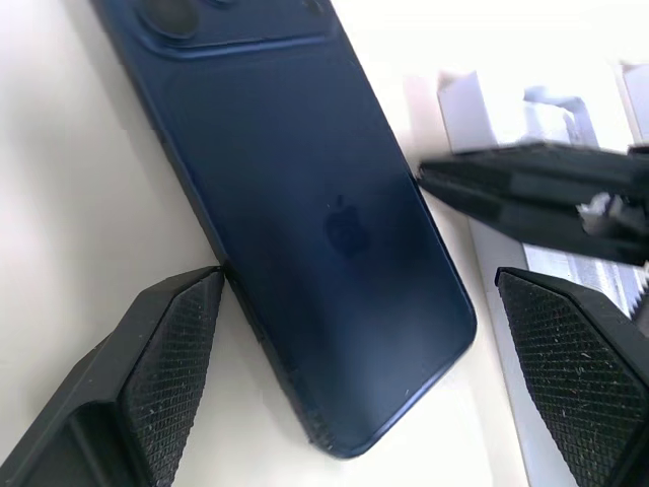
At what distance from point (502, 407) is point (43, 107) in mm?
171

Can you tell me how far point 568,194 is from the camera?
0.12 m

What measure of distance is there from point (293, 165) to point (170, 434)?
6.6cm

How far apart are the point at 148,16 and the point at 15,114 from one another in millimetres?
35

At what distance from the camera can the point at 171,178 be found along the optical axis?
9.9 cm

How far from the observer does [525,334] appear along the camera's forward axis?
0.09 meters

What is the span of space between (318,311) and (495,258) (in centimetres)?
8.5

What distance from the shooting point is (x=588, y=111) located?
0.663 ft

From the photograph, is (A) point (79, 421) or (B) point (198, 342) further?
(B) point (198, 342)

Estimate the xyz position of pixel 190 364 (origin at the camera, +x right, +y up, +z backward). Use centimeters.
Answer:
(-2.6, -2.3, -7.7)

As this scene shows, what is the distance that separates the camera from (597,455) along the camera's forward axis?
0.06m

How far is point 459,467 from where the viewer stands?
13.2 cm

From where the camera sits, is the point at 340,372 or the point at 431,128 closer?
the point at 340,372

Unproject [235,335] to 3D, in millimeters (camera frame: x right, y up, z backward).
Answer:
(-22, -22, -99)

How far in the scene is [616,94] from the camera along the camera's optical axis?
233mm

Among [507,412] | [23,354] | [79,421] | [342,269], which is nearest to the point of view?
[79,421]

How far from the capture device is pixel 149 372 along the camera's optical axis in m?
0.06

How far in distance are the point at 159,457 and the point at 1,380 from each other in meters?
0.04

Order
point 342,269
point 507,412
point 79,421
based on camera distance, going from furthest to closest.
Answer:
1. point 507,412
2. point 342,269
3. point 79,421

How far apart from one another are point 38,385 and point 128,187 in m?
0.04

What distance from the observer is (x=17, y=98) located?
0.08 metres

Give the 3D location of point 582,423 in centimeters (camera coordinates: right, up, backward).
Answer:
(4.5, -3.1, -6.8)
